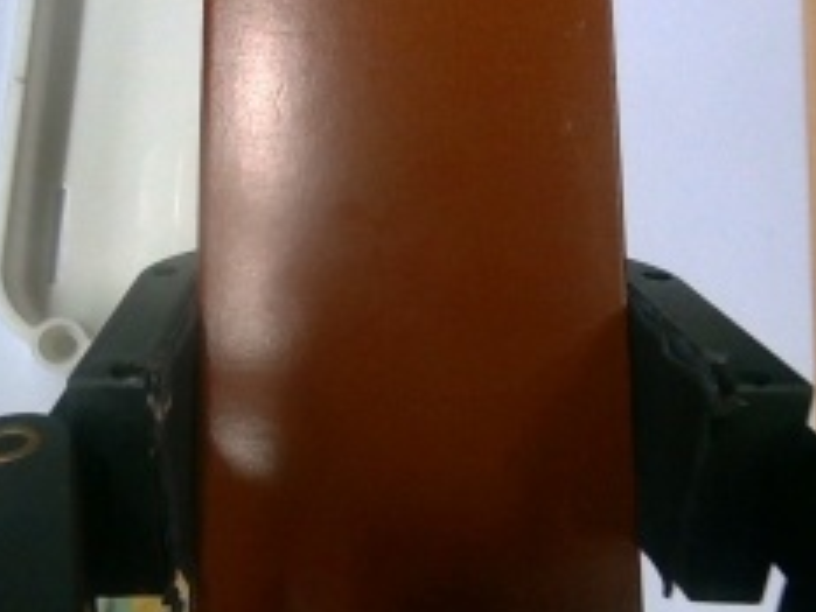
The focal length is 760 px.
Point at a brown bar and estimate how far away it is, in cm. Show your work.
Location: (422, 480)
Endpoints: (204, 276), (621, 276)
Size in the image = 621 - 204 = 417 px
Real size ~ 4.3 cm
Depth = focal length * real size / size in the image = 760 * 4.3 / 417 = 7.8 cm
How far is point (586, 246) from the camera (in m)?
0.079
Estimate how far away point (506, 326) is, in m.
0.077
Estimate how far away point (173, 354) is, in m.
0.069
